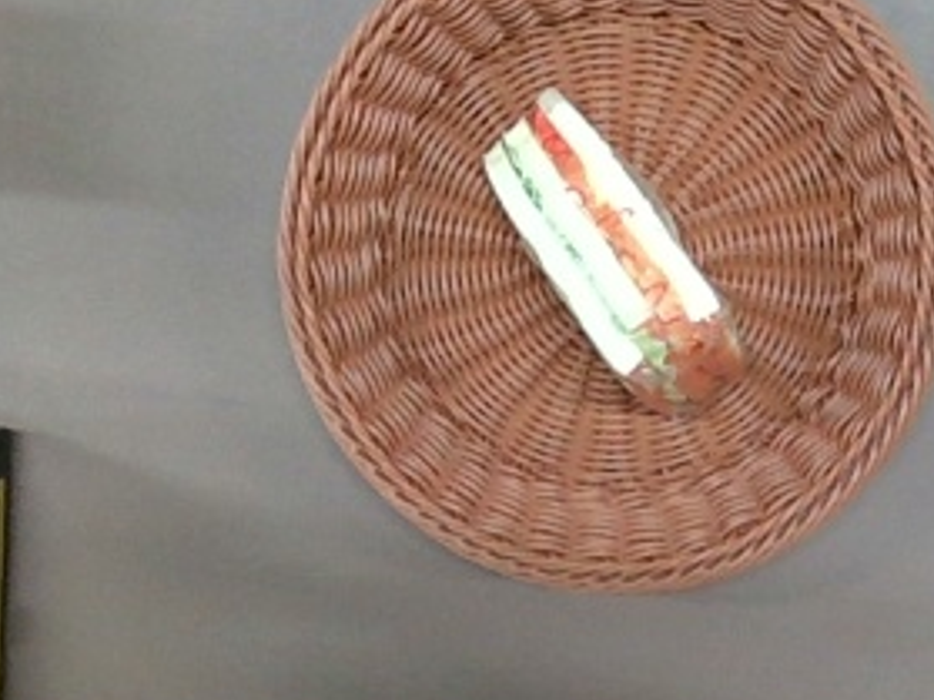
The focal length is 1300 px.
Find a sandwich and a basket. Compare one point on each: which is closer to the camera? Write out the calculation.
Sandwich: pixel (604, 246), depth ≈ 52.0 cm
Basket: pixel (406, 393), depth ≈ 61.1 cm
Comparison: 52.0 < 61.1
Closer to the camera: sandwich
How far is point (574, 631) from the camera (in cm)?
65.0
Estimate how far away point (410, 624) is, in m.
0.651
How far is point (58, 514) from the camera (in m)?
0.644
